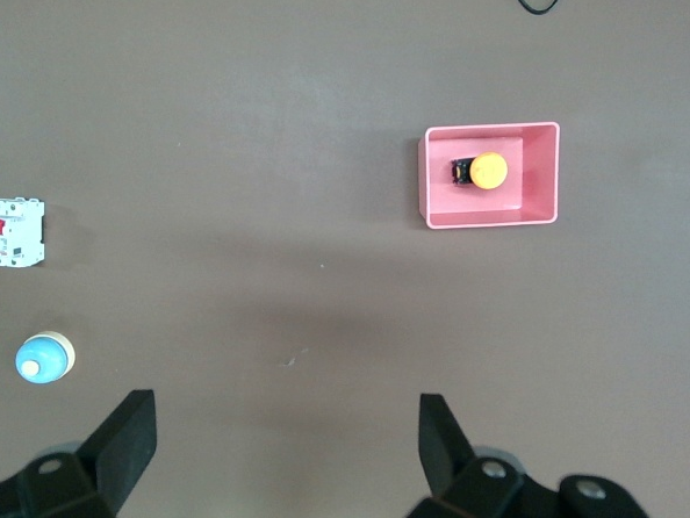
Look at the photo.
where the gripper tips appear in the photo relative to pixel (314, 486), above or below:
above
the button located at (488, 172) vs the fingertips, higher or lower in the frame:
higher
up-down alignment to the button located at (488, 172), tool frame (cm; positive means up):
9.6
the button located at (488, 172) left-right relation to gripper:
right
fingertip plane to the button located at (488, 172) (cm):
32.0
